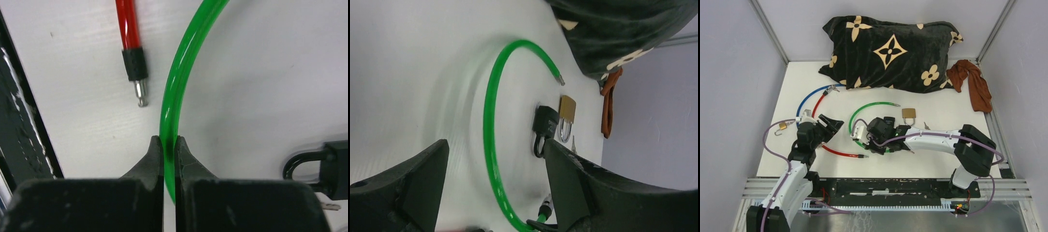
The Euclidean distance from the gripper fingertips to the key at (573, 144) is 0.427 m.
